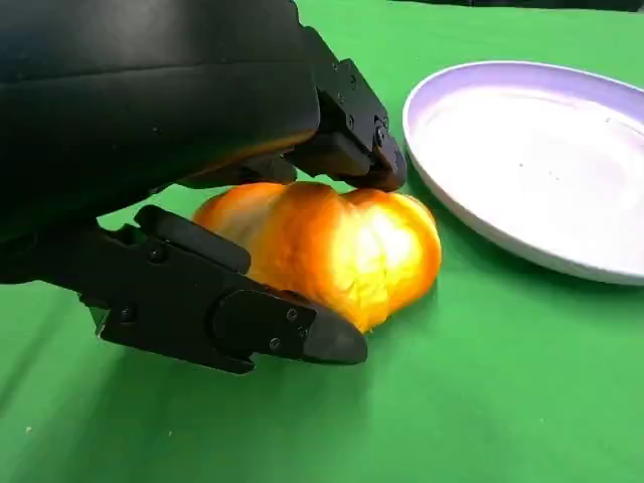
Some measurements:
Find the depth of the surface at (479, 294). Its depth is about 18.1 cm.
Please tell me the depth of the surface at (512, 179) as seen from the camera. Depth: 23.4 cm.
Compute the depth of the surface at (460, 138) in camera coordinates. It's 25.3 cm away.
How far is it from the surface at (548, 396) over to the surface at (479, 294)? approx 5.0 cm
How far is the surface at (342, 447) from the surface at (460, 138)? Roughly 19.8 cm.
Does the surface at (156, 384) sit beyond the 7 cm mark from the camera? Yes.
